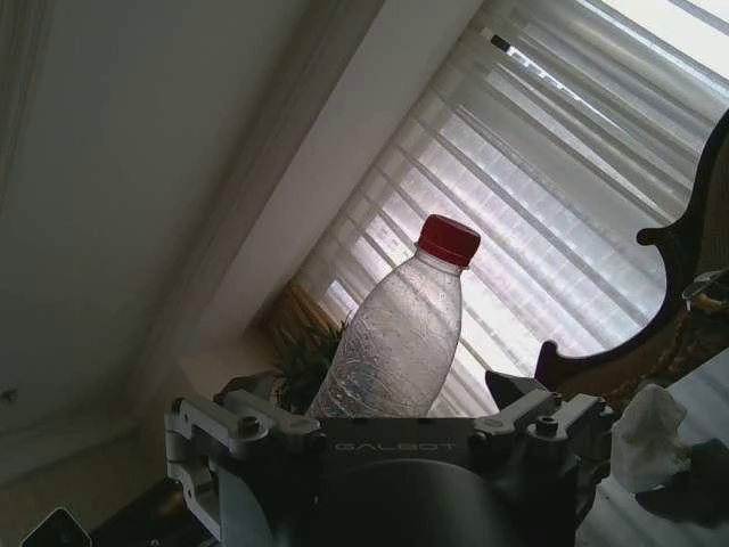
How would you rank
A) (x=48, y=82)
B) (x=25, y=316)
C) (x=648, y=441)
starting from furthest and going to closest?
(x=25, y=316) > (x=48, y=82) > (x=648, y=441)

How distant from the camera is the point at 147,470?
3020mm

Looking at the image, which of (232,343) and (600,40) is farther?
(232,343)

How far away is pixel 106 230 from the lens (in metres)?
1.957

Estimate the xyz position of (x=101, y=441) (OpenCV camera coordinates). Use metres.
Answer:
(-1.686, 1.079, 2.876)

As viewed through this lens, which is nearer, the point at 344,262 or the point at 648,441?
the point at 648,441

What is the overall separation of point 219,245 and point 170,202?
1.191 feet

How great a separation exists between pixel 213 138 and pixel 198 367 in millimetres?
1503

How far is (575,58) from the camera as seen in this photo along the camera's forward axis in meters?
2.148

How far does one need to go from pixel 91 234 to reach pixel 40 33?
852mm

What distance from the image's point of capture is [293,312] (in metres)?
3.133

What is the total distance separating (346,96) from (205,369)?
1.885m

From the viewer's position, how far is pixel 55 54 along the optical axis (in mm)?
1329

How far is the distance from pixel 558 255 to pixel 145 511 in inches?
95.85

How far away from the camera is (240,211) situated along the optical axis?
7.385 feet

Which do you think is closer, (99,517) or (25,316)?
(25,316)

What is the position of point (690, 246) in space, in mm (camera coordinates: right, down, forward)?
(1105, -99, 1478)

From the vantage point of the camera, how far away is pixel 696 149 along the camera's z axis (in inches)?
74.92

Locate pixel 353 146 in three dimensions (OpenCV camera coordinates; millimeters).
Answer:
(-35, -685, 2347)

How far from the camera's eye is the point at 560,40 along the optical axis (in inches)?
85.61

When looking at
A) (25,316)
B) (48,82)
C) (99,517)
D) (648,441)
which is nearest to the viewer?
(648,441)

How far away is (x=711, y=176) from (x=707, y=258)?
0.867 feet

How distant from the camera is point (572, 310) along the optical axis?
224.7 centimetres
